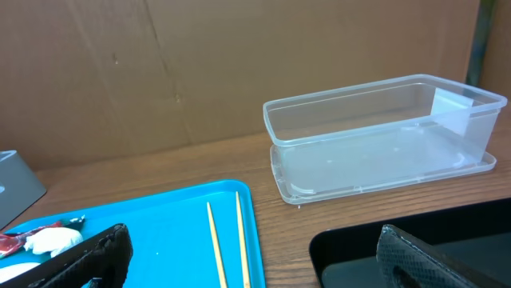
Which half of the frame is the worse place to drop a tool that must not touch the part of the black tray at <467, 229>, left or right? right
Suppose another picture is butted against this photo's right edge. Is the white tissue wad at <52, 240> nearer that shared border than the opposite edge? no
